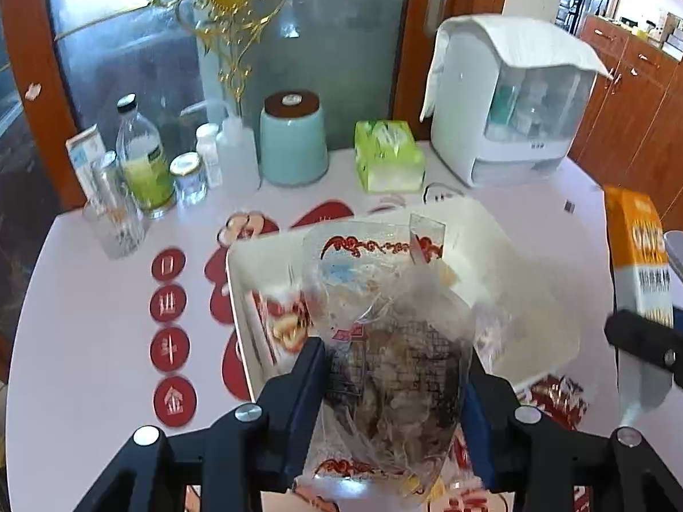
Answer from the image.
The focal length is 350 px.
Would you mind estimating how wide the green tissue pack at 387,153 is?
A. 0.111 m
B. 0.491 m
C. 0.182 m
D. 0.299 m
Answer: A. 0.111 m
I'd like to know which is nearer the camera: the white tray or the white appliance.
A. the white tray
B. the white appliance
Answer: A. the white tray
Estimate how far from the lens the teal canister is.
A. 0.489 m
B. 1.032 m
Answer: A. 0.489 m
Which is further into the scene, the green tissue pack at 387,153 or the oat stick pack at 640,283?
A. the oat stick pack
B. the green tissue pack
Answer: B. the green tissue pack
